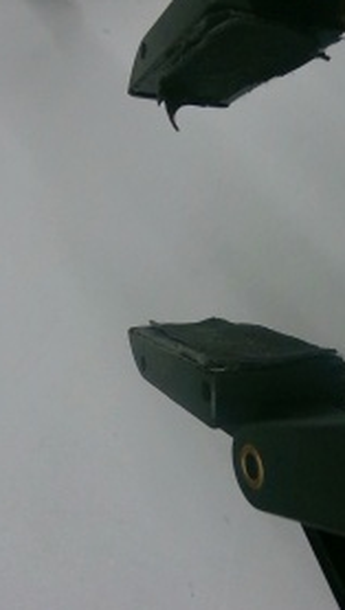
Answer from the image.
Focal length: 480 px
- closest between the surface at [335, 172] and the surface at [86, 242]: surface at [335, 172]
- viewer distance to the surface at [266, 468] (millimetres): 74
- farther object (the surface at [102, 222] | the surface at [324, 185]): surface at [102, 222]
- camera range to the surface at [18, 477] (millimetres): 240
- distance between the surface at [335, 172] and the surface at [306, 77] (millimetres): 45
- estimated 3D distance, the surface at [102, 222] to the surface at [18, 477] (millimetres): 130
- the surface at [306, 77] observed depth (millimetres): 193
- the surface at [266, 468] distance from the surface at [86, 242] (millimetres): 177
